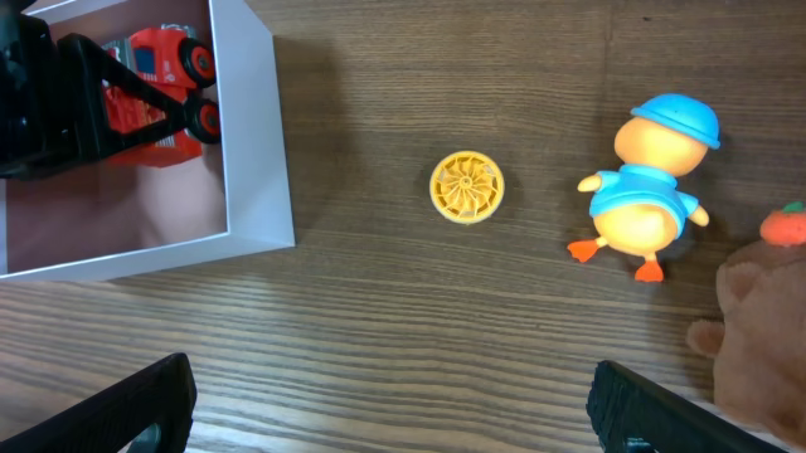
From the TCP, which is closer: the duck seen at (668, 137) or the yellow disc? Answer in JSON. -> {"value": "yellow disc"}
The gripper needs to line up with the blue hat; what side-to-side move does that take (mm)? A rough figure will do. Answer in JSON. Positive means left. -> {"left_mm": -166}
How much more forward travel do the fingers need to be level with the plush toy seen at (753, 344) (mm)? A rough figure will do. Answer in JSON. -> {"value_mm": 107}
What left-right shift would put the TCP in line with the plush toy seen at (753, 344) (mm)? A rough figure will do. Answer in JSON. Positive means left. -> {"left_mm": -197}
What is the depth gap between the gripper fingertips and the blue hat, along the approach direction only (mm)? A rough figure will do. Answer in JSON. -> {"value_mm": 179}
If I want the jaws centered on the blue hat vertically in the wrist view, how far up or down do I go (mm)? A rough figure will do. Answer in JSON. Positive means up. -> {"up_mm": 32}
